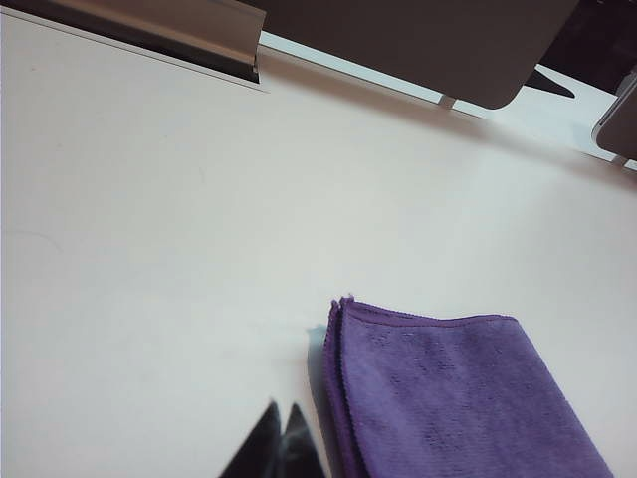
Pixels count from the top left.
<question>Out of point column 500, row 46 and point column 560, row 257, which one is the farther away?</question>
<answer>point column 500, row 46</answer>
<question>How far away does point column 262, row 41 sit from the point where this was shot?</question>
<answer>~62.9 centimetres</answer>
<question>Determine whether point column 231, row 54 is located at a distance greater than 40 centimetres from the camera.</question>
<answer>yes</answer>
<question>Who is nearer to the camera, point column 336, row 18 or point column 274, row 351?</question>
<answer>point column 274, row 351</answer>
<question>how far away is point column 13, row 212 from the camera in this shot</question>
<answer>~25.5 centimetres</answer>
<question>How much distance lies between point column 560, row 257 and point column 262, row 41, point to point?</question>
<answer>~47.1 centimetres</answer>
